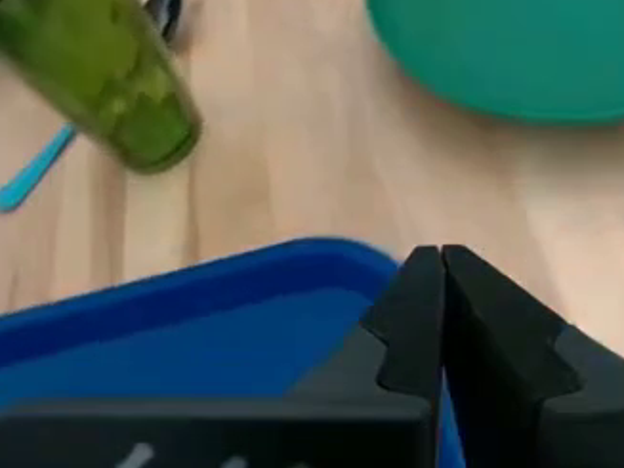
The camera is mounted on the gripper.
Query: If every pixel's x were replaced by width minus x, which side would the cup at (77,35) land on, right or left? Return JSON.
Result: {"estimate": "right"}
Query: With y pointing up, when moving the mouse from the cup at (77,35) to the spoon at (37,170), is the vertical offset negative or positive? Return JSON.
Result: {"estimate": "negative"}
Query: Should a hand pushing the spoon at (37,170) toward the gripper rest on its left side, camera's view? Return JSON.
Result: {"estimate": "yes"}
